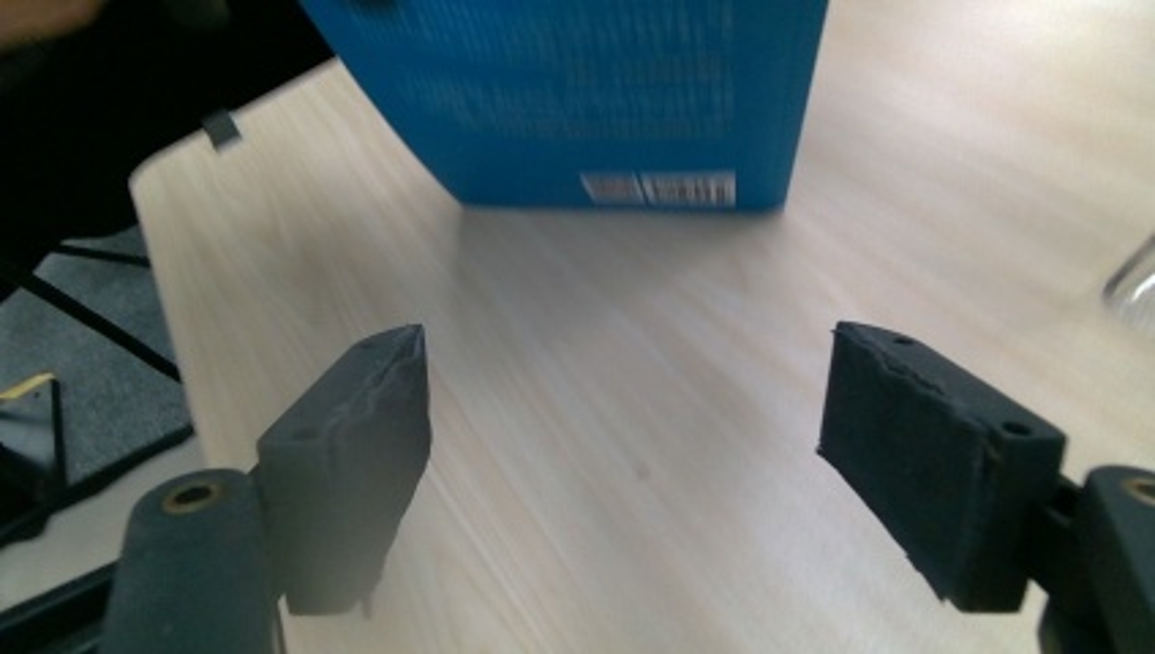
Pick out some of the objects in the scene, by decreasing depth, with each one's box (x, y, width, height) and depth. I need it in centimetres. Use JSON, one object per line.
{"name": "blue box", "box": [302, 0, 523, 210], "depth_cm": 22.8}
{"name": "clear glass cup", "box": [1103, 234, 52, 101], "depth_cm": 22.6}

